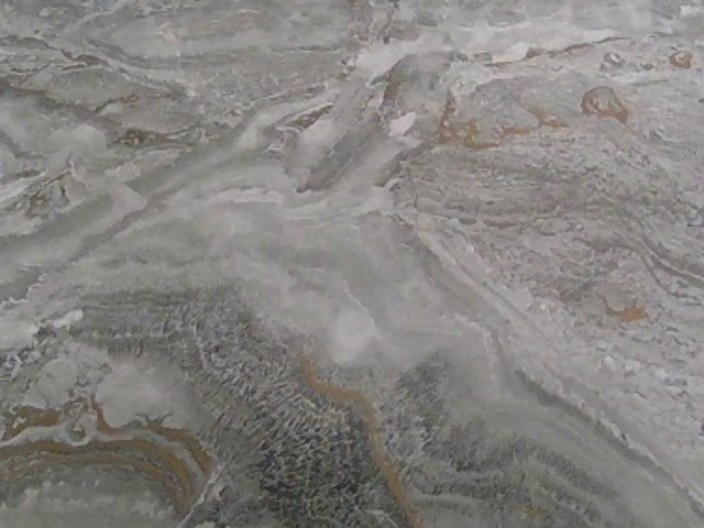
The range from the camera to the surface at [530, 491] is 15.3 cm.
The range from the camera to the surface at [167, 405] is 17.0 cm.
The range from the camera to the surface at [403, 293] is 18.5 cm.
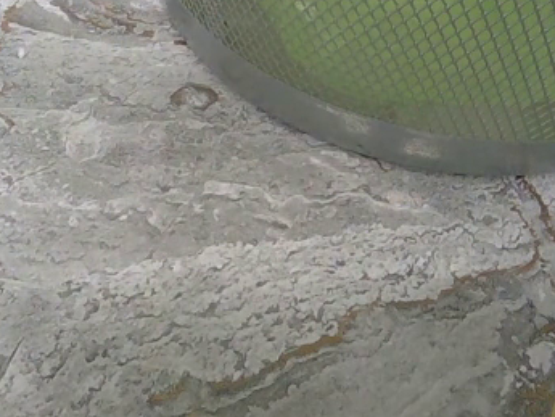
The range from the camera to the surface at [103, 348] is 15.0 cm.
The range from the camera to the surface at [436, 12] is 13.0 cm.
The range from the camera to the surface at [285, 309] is 15.9 cm.
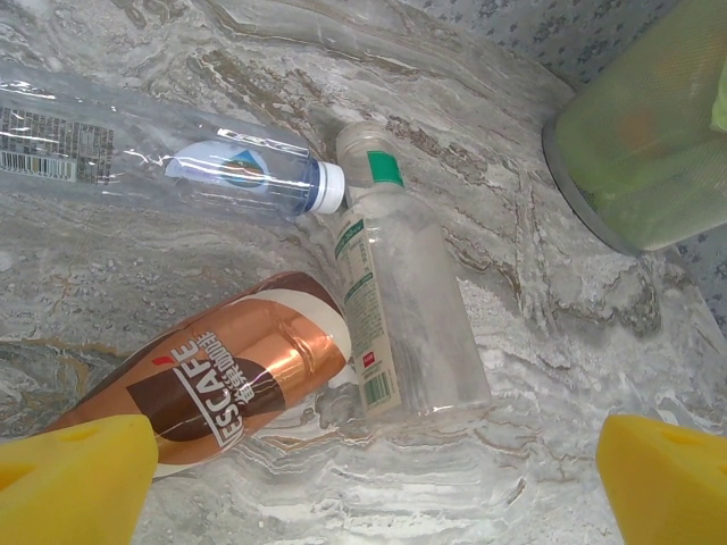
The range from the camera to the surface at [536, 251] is 43.5 cm.
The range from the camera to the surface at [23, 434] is 18.0 cm.
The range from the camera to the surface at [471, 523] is 27.1 cm.
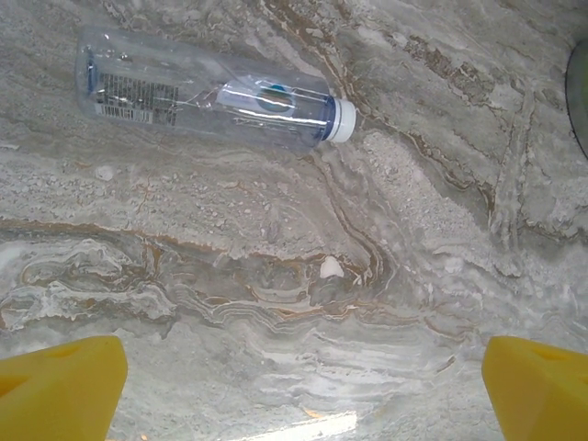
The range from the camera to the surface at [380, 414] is 29.8 cm.
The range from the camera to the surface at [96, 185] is 23.4 cm.
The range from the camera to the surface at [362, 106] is 32.3 cm.
